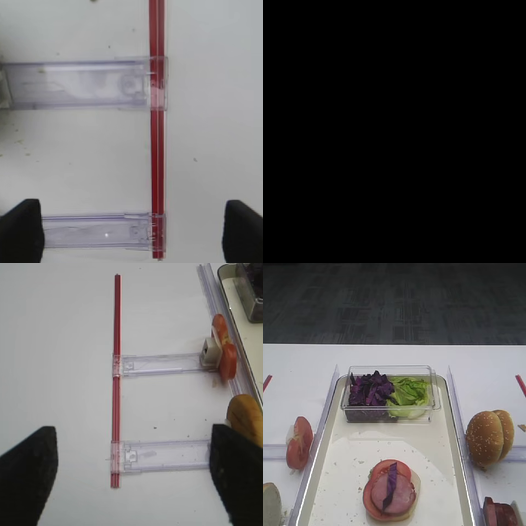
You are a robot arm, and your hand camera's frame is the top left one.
1. The red strip seen at (x=156, y=124) is on the left or the right of the end effector?
Right
2. Along the gripper's pointing direction, how far is the fingertip plane from the red strip seen at (x=156, y=124) in cm?
12.2 centimetres
